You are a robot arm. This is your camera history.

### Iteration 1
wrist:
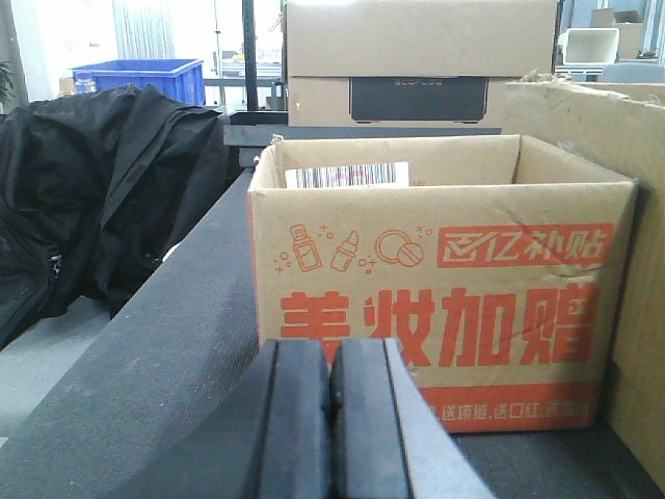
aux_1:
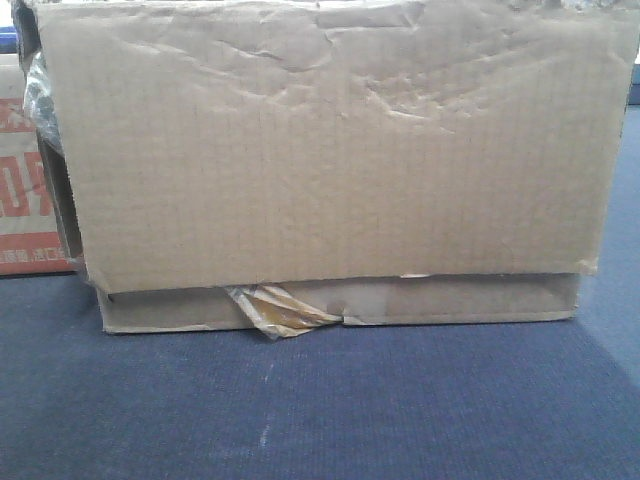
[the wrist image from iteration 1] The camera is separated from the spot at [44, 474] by 289 mm.
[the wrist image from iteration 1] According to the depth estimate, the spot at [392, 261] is 276 mm from the camera.

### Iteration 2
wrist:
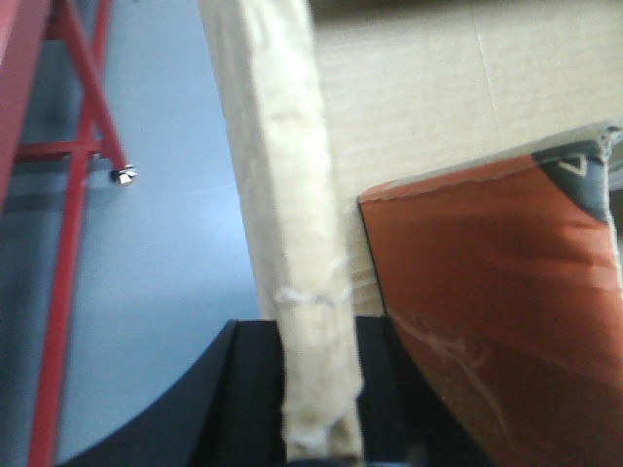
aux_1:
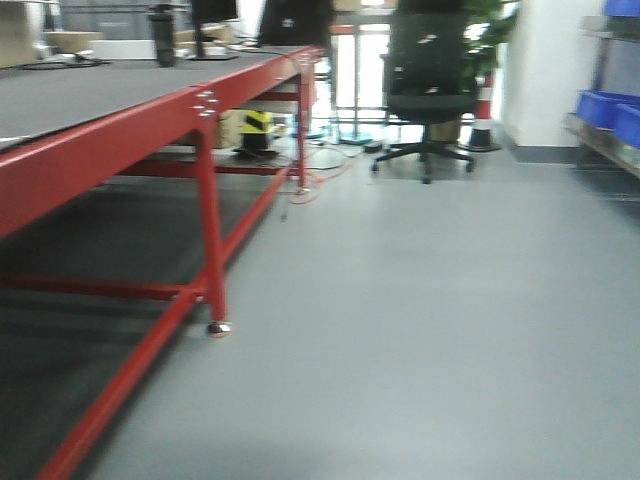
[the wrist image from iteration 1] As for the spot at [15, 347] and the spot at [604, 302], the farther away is the spot at [15, 347].
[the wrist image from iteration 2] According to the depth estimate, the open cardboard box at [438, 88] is 267 mm from the camera.
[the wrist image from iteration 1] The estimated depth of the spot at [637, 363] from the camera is 281 mm.
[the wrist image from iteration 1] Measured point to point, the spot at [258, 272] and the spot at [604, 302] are 190 mm apart.
